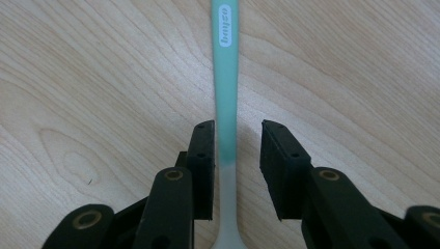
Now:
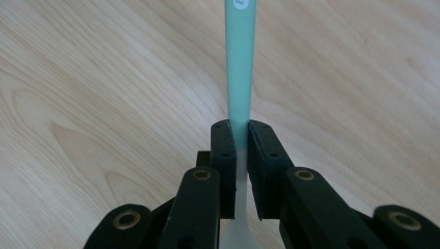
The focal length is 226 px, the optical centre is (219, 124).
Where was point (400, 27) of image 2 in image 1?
out of view
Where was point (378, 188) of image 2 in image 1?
[390, 148]
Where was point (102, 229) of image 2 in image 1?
on the gripper
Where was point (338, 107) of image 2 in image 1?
[344, 43]
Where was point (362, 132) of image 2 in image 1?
[374, 76]
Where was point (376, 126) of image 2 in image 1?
[392, 68]
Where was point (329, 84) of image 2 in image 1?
[333, 13]
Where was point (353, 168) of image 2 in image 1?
[359, 123]
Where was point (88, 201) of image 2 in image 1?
[17, 165]
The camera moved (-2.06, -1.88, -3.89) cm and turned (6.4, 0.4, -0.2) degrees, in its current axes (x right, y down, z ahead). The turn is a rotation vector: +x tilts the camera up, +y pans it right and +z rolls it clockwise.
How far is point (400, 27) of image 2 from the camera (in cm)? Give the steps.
In image 1: out of view, so can't triangulate
Depth ≈ 18.9 cm
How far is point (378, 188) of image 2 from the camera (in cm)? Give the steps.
In image 1: (390, 148)
Lens distortion: small
Corrected for the turn = (390, 148) rotated by (-6.4, -0.4, 0.2) degrees = (391, 174)
Parallax in y = 174 - 188 = -14 px
Pixels from centre = 174 - 124 = 50 px
Depth = (focal length * move down - pixels from centre * move ahead) / parallax = (226 * (-1.88) - 50 * (-3.89)) / (-14) = (-424.88 - (-194.5)) / (-14) = -230.38 / (-14) = 16.5 cm
